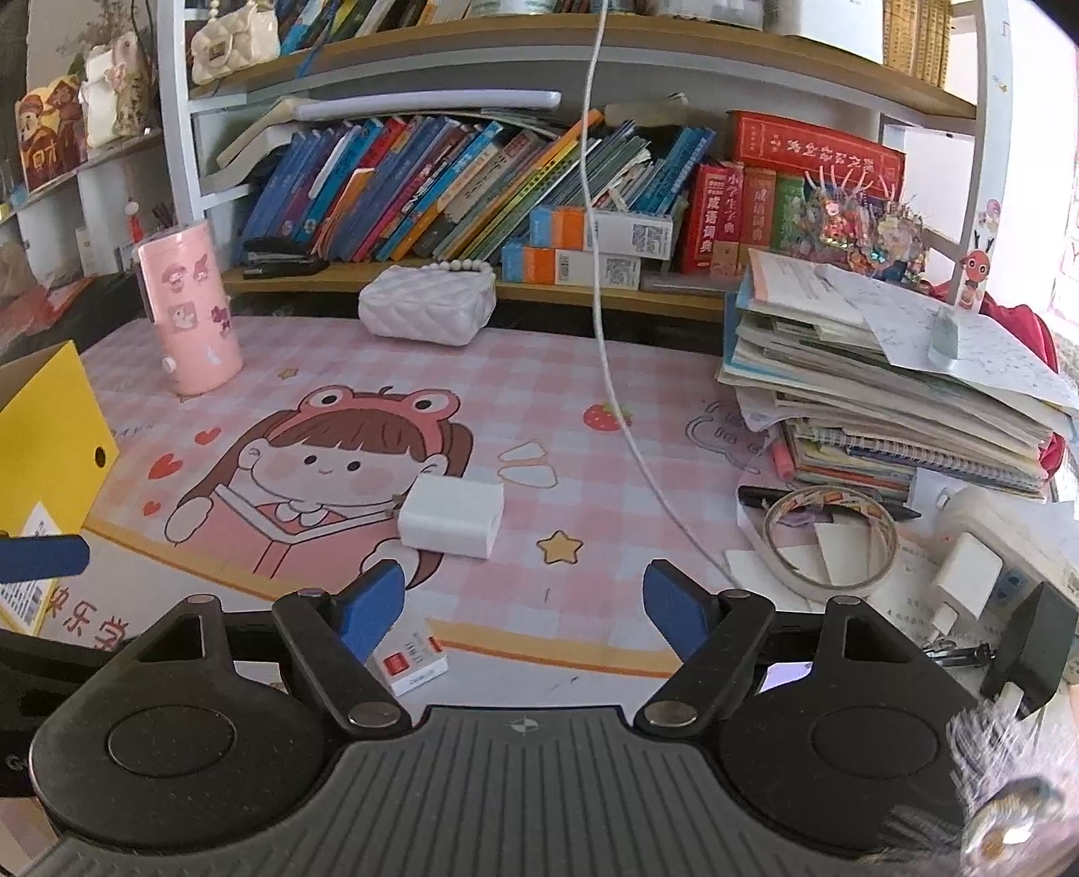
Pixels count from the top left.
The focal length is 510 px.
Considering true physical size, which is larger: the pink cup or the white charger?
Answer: pink cup
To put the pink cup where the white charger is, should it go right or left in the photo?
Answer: right
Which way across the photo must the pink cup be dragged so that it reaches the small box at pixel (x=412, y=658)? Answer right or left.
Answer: right
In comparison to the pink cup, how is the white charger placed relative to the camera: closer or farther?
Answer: closer
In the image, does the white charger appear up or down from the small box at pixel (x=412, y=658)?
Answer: up
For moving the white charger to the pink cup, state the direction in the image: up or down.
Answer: up
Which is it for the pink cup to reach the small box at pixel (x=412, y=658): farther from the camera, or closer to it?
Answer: closer
